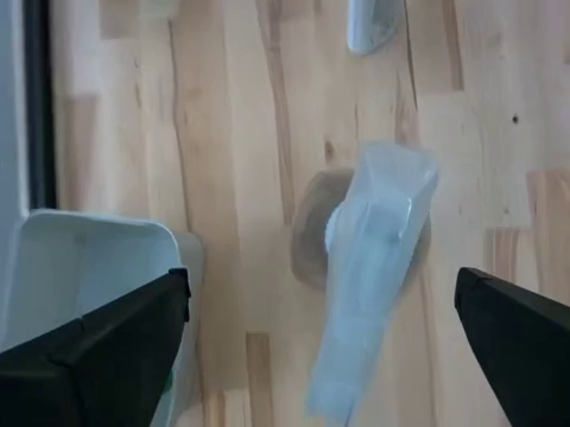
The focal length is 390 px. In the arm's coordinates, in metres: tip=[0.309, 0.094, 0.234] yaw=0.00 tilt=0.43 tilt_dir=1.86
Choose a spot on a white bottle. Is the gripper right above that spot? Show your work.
White bottle: pixel (374, 25)
Where the gripper would land: (336, 254)
Error right in the image ≈ 0.034 m
Error up in the image ≈ 0.195 m
Image right, in the arm's axes = (cos(yaw), sin(yaw)) = (cos(0.00), sin(0.00)) = (1.000, 0.000)
Image up, in the arm's axes = (-sin(yaw), cos(yaw)) = (0.000, 1.000)
Move = error right × image right + error up × image up = 0.034 × (1.000, 0.000) + 0.195 × (0.000, 1.000) = (0.034, 0.195) m
New position = tip + move = (0.309, 0.094) + (0.034, 0.195) = (0.343, 0.289) m
Length of the move = √(0.034² + 0.195²) = 0.198 m
Lined up (within 0.02 m)? 0.198 ≥ 0.02, so no
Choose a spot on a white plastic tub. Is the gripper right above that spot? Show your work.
White plastic tub: pixel (87, 256)
Where the gripper would land: (336, 254)
Error right in the image ≈ -0.247 m
Error up in the image ≈ -0.003 m
Image right, in the arm's axes = (cos(yaw), sin(yaw)) = (cos(0.00), sin(0.00)) = (1.000, 0.000)
Image up, in the arm's axes = (-sin(yaw), cos(yaw)) = (0.000, 1.000)
Move = error right × image right + error up × image up = -0.247 × (1.000, 0.000) + (-0.003) × (0.000, 1.000) = (-0.247, -0.003) m
New position = tip + move = (0.309, 0.094) + (-0.247, -0.003) = (0.062, 0.091) m
Length of the move = √((-0.247)² + (-0.003)²) = 0.247 m
Lined up (within 0.02 m)? 0.247 ≥ 0.02, so no
